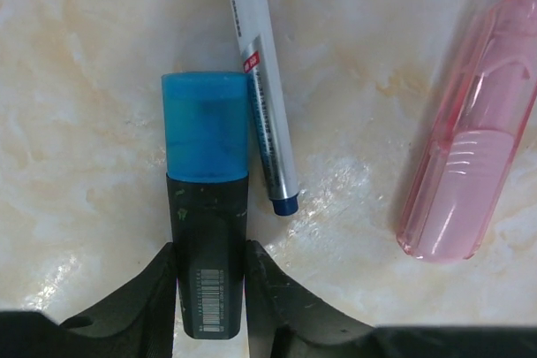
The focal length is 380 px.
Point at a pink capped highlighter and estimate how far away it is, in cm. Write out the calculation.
Location: (479, 130)
Edge pixels: (439, 111), (519, 141)
Size in the image = √((519 - 439)² + (141 - 111)²) = 85 px
Real size ≈ 2.6 cm
Depth = focal length × real size / size in the image = 380 × 2.6 / 85 = 11.6 cm
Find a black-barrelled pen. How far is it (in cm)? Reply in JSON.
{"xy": [214, 254], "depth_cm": 13.7}
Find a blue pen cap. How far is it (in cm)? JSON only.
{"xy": [206, 125], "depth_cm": 11.5}
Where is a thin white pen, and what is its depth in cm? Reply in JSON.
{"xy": [264, 95], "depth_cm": 11.7}
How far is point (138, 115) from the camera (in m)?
0.130
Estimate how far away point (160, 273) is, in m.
0.110
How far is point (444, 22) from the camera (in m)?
0.114
